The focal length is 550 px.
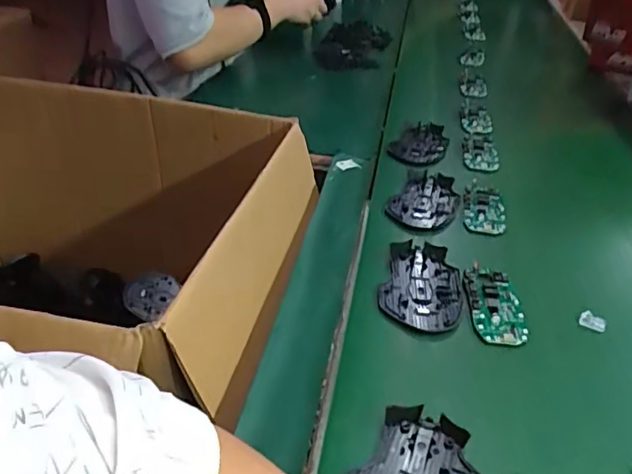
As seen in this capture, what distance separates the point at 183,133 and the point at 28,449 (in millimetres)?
461

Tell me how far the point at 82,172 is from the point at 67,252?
158 millimetres

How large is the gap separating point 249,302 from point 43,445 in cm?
32.6

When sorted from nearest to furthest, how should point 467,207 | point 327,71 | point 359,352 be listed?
point 359,352, point 467,207, point 327,71

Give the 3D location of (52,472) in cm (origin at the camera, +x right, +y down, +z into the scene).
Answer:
(-9.6, 8.6, 20.1)

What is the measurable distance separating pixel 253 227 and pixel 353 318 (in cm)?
12.5

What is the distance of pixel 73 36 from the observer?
2.505ft

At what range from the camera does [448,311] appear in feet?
1.566

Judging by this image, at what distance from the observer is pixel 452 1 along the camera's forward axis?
53.76 inches

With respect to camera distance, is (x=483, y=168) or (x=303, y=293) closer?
(x=303, y=293)

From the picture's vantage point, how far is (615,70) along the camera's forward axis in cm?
96.1

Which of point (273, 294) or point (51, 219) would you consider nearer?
point (273, 294)

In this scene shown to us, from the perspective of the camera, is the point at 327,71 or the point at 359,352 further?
the point at 327,71

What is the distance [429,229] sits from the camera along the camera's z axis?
57.2cm

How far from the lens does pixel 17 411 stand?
0.659 feet

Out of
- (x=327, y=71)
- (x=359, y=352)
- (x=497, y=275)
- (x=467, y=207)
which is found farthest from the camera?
(x=327, y=71)

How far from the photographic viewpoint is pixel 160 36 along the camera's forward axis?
0.694 metres

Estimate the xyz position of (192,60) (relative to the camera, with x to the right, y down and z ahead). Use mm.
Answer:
(-160, -229, 715)

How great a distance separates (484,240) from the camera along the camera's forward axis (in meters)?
0.560

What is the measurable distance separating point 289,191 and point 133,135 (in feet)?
0.683

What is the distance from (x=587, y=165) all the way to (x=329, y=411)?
0.608 m

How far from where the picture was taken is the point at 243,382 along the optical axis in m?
0.400

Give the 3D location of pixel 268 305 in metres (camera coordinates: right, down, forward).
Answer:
(-0.040, 0.058, 0.467)
